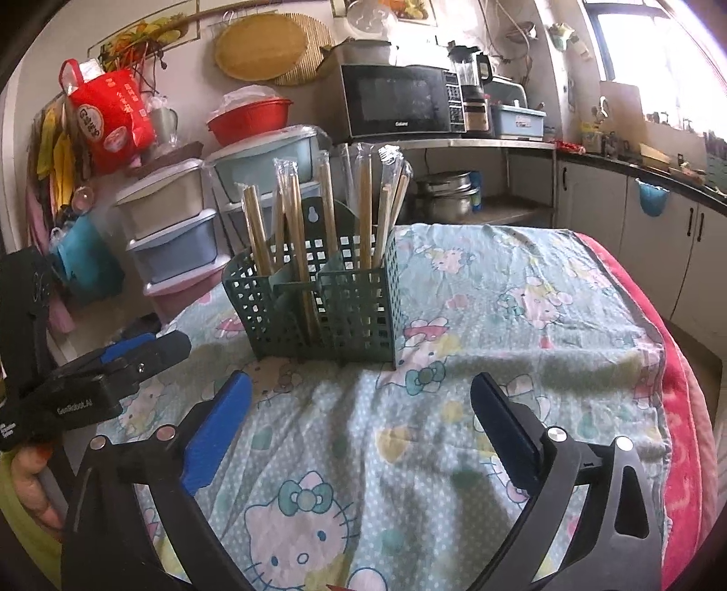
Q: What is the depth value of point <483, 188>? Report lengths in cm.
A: 141.8
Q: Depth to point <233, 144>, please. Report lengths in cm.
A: 64.1
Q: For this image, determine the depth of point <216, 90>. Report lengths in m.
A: 0.758
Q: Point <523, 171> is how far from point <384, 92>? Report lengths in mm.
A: 1059
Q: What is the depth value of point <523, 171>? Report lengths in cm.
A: 130.0
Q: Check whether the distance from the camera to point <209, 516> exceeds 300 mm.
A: no
